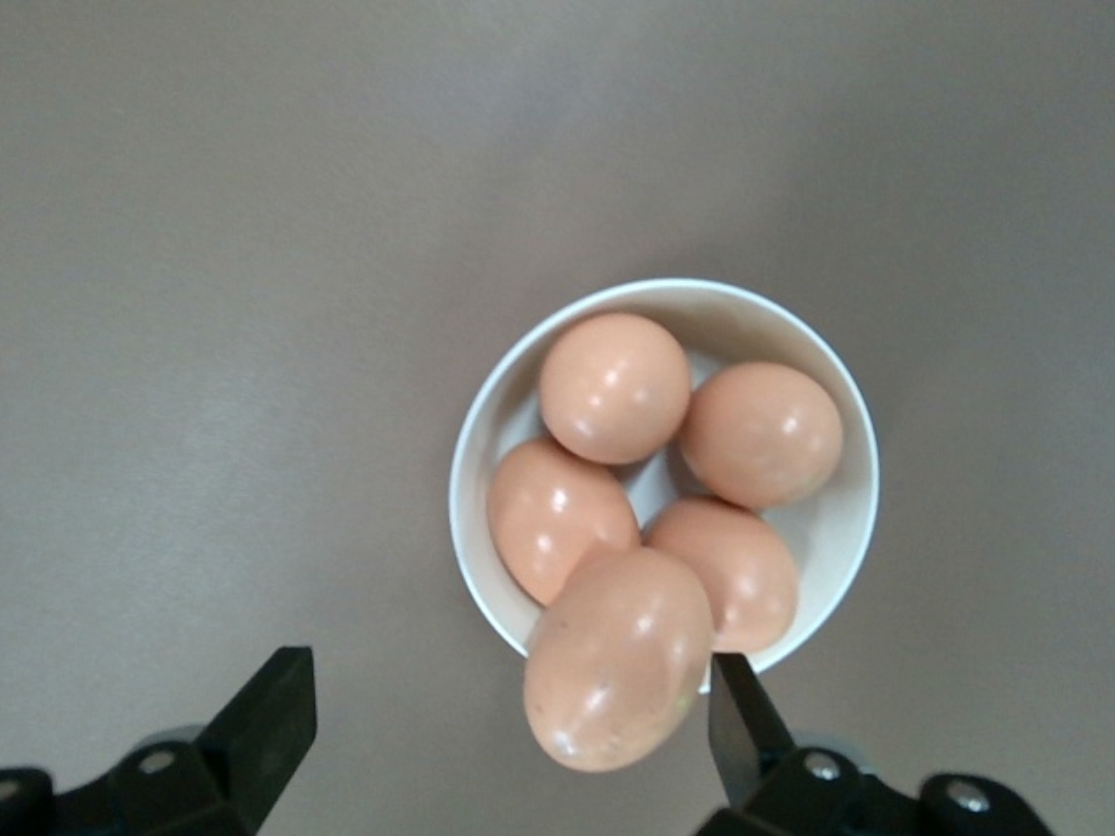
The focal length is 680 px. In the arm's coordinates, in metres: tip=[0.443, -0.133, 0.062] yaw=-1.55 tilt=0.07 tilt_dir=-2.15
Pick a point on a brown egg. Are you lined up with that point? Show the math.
Brown egg: at (621, 645)
Where the gripper would land: (517, 617)
Error right in the image ≈ 0.026 m
Error up in the image ≈ 0.003 m
Image right, in the arm's axes = (cos(yaw), sin(yaw)) = (cos(-1.55), sin(-1.55)) = (0.021, -1.000)
Image up, in the arm's axes = (-sin(yaw), cos(yaw)) = (1.000, 0.021)
Move = error right × image right + error up × image up = 0.026 × (0.021, -1.000) + 0.003 × (1.000, 0.021) = (0.004, -0.026) m
Target = tip + move = (0.443, -0.133) + (0.004, -0.026) = (0.447, -0.159) m
Distance to move = √(0.004² + (-0.026)²) = 0.026 m
Lined up (within 0.02 m)? 0.026 ≥ 0.02, so no
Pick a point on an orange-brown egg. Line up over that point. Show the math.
Orange-brown egg: at (560, 505)
Where the gripper would land: (517, 617)
Error right in the image ≈ 0.013 m
Error up in the image ≈ 0.032 m
Image right, in the arm's axes = (cos(yaw), sin(yaw)) = (cos(-1.55), sin(-1.55)) = (0.021, -1.000)
Image up, in the arm's axes = (-sin(yaw), cos(yaw)) = (1.000, 0.021)
Move = error right × image right + error up × image up = 0.013 × (0.021, -1.000) + 0.032 × (1.000, 0.021) = (0.032, -0.012) m
Target = tip + move = (0.443, -0.133) + (0.032, -0.012) = (0.475, -0.145) m
Distance to move = √(0.032² + (-0.012)²) = 0.034 m
Lined up before moving (within 0.02 m)? 0.034 ≥ 0.02, so no
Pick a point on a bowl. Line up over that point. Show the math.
Bowl: at (722, 323)
Where the gripper would land: (517, 617)
Error right in the image ≈ 0.060 m
Error up in the image ≈ 0.081 m
Image right, in the arm's axes = (cos(yaw), sin(yaw)) = (cos(-1.55), sin(-1.55)) = (0.021, -1.000)
Image up, in the arm's axes = (-sin(yaw), cos(yaw)) = (1.000, 0.021)
Move = error right × image right + error up × image up = 0.060 × (0.021, -1.000) + 0.081 × (1.000, 0.021) = (0.082, -0.058) m
Target = tip + move = (0.443, -0.133) + (0.082, -0.058) = (0.525, -0.191) m
Distance to move = √(0.082² + (-0.058)²) = 0.100 m
Lined up before moving (within 0.02 m)? 0.100 ≥ 0.02, so no
